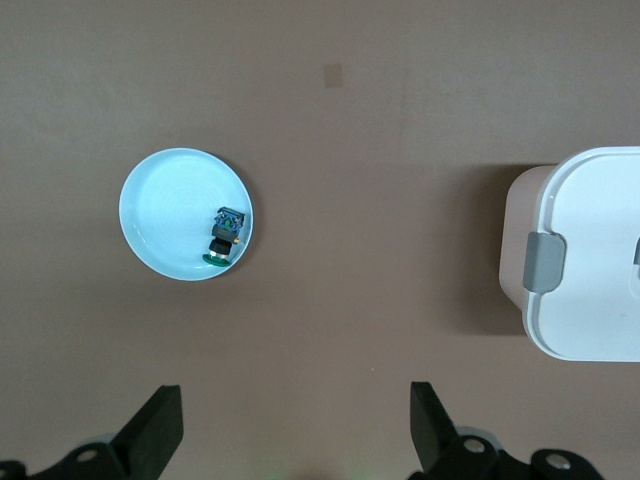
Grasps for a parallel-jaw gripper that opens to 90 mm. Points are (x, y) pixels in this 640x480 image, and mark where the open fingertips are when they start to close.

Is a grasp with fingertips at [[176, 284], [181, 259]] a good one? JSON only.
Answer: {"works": true}

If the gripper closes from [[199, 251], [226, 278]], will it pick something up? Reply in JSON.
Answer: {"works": true}

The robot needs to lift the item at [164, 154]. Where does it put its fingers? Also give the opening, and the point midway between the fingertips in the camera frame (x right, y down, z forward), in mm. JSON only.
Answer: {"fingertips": [[203, 246], [219, 279]], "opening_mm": 54, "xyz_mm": [-162, 28, 561]}

